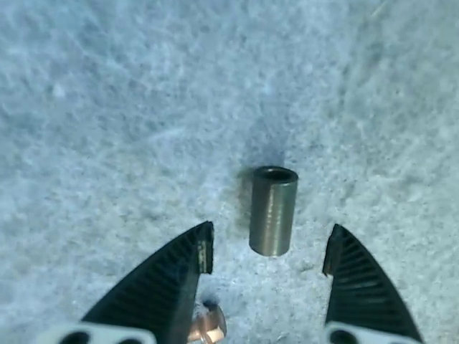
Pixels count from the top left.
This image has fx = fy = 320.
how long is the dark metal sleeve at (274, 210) Roughly 3.7 centimetres.
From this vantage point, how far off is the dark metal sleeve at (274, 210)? Roughly 12.6 centimetres.
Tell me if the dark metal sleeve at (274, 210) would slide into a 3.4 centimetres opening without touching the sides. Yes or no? Yes.
